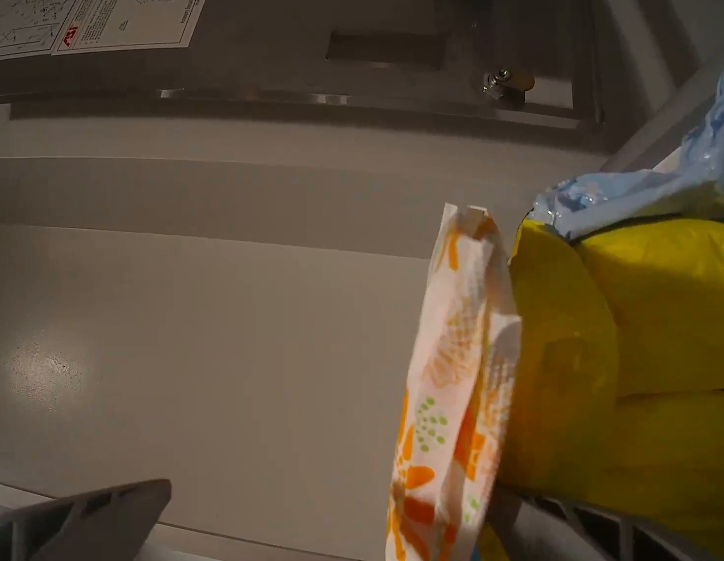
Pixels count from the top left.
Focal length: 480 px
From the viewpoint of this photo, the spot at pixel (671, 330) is 12.4 centimetres away.
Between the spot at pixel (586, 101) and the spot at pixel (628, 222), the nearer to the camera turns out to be the spot at pixel (628, 222).
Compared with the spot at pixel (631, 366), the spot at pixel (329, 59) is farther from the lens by 24.8 centimetres.
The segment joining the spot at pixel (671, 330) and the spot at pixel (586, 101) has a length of 27.9 centimetres.
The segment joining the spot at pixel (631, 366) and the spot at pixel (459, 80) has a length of 29.0 centimetres.
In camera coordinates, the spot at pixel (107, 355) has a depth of 69.9 centimetres.
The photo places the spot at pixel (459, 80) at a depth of 36.0 centimetres.
